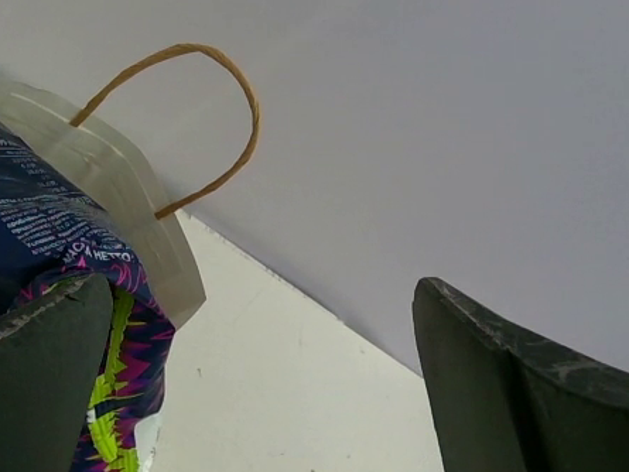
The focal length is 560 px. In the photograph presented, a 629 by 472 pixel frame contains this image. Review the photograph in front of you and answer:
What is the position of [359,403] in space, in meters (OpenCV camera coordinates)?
(0.064, 0.240, 0.806)

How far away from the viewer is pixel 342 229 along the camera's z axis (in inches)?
26.52

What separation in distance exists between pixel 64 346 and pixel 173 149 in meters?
0.511

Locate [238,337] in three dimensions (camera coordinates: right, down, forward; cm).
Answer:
(-9.4, 12.4, 68.0)

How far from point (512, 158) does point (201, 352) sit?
391 mm

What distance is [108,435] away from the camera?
196mm

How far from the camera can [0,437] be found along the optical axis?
91 mm

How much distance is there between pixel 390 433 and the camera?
0.837 meters

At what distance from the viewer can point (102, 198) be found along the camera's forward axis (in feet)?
1.133

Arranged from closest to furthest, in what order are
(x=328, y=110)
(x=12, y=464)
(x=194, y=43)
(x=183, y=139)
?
1. (x=12, y=464)
2. (x=194, y=43)
3. (x=328, y=110)
4. (x=183, y=139)

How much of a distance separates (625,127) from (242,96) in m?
0.344

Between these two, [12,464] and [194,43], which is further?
[194,43]

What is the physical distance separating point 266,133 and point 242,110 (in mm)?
35

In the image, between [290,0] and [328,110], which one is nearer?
[290,0]

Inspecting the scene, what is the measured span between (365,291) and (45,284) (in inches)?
25.78

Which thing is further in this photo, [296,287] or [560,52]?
[296,287]

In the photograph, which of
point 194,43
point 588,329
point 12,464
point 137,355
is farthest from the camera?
point 588,329

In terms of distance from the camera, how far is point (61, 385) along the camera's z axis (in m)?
0.116

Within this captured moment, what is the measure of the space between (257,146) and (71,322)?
1.558 ft

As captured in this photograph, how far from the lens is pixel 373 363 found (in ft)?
2.818

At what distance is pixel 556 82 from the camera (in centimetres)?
47.0

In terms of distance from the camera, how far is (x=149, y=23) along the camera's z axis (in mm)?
477

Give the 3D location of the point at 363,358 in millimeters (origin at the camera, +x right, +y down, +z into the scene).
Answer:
(73, 184, 845)
